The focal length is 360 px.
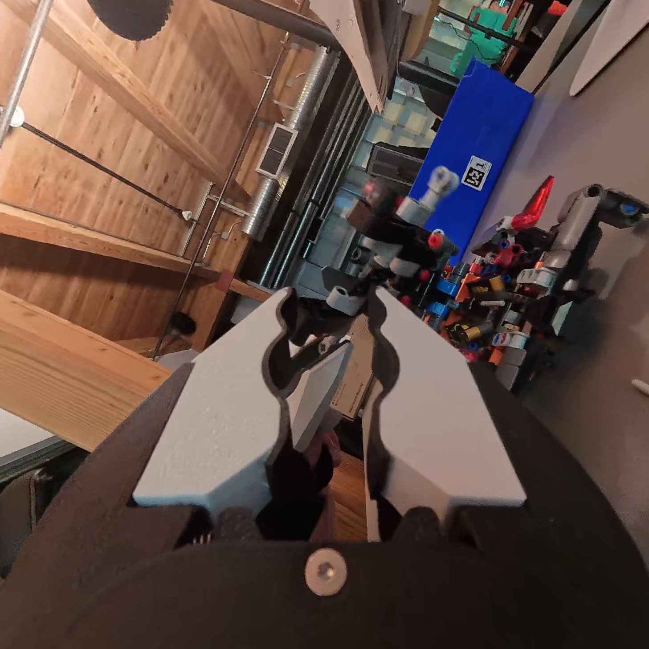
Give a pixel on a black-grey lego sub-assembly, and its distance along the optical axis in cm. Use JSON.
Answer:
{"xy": [389, 239], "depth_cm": 15.0}

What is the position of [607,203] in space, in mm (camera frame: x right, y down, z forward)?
(122, -52, 151)

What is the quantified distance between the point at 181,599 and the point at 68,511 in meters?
0.03

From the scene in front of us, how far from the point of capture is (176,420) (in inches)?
3.04

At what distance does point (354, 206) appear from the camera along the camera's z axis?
150 millimetres

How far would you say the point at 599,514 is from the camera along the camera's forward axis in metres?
0.06

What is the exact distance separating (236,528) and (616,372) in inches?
5.92

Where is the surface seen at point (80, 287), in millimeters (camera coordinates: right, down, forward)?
(-2389, -359, 3586)

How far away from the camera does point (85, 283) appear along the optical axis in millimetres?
3634

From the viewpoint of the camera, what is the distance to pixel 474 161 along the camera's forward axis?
484mm

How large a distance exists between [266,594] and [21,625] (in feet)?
0.11

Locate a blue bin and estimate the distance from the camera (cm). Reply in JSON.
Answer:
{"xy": [473, 146], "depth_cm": 48.3}

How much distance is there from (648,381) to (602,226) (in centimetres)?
10.6

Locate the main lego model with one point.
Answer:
[528,290]

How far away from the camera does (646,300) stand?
0.14 metres

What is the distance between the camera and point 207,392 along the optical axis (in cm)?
8.4

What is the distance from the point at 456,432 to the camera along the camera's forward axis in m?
0.07
